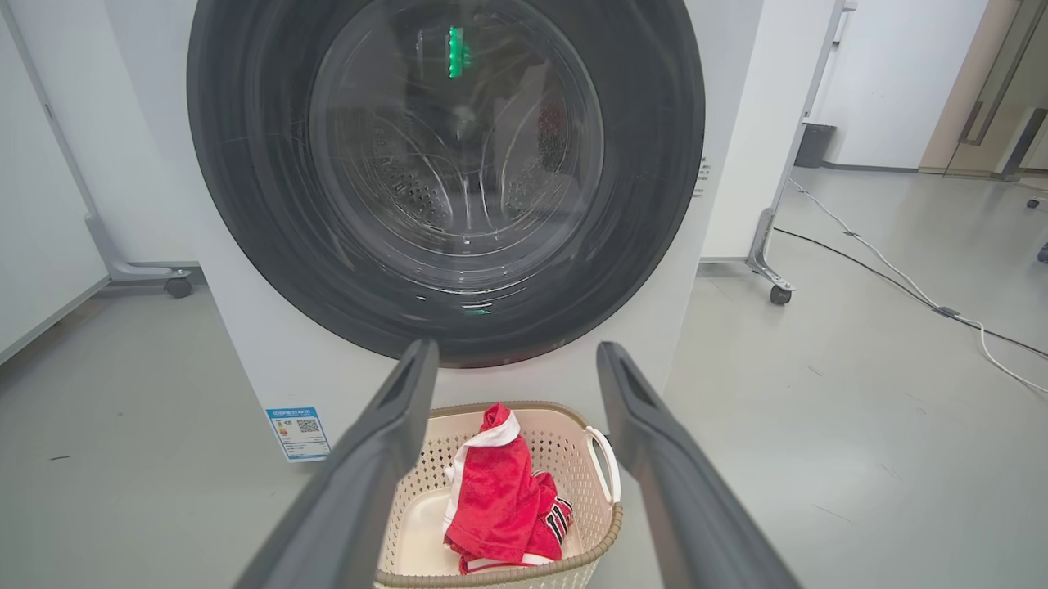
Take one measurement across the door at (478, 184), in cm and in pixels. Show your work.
Real size ≈ 46.5 cm
Endpoints: (205, 184), (693, 184)
Apparent size = 693 - 205 = 488 px
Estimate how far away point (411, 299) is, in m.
0.457
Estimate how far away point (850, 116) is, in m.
2.796
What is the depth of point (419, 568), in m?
0.494
